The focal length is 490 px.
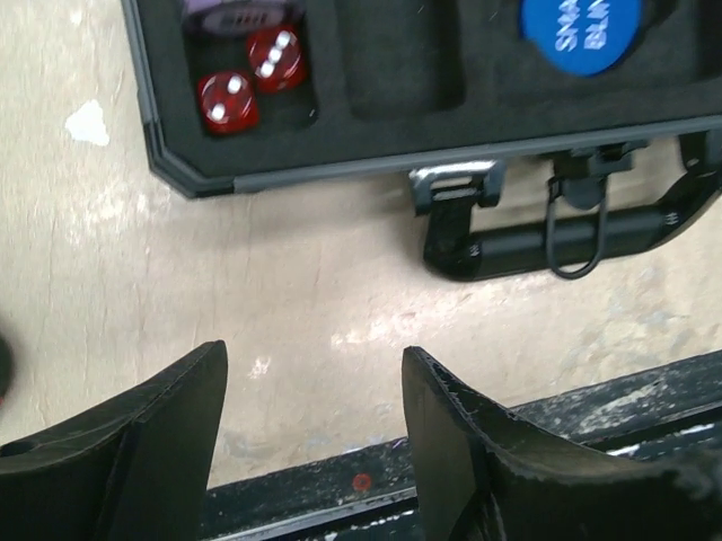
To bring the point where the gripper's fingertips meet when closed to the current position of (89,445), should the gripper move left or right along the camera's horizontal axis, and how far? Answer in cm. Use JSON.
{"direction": "left", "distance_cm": 2.6}

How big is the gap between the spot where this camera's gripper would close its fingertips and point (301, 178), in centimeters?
6.0

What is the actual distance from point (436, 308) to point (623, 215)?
0.095 m

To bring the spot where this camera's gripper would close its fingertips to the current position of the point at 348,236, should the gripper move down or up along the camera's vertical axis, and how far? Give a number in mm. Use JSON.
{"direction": "up", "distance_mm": 41}

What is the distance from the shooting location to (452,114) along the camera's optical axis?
173 mm

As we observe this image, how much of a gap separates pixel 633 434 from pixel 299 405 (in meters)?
0.187

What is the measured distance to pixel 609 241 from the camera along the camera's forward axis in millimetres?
229

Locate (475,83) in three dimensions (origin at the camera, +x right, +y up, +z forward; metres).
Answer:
(0.040, 0.066, 0.173)

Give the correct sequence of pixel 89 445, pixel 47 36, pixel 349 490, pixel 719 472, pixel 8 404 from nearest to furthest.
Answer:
1. pixel 719 472
2. pixel 89 445
3. pixel 47 36
4. pixel 8 404
5. pixel 349 490

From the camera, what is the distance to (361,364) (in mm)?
240

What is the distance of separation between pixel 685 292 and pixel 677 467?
275mm

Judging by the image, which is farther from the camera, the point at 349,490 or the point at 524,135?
the point at 349,490

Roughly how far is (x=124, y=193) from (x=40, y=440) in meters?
0.154

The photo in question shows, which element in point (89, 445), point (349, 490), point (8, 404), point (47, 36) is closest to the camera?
point (89, 445)

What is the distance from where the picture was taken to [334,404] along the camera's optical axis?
242mm

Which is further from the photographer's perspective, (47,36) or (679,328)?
(679,328)

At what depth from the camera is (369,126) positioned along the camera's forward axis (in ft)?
0.552

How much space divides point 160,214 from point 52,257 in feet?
0.166

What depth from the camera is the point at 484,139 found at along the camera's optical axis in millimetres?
177

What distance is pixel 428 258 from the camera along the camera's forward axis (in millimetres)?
215

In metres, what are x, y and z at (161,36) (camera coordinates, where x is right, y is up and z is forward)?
(-0.064, 0.075, 0.152)

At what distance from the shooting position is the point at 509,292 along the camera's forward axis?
248mm

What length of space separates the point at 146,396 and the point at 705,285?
0.939 feet

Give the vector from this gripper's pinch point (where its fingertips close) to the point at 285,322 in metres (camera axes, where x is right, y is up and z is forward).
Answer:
(-0.021, 0.000, 0.082)

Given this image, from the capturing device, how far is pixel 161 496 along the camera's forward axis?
90 mm

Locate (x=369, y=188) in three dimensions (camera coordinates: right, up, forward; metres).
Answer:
(0.004, 0.038, 0.225)

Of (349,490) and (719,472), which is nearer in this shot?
(719,472)
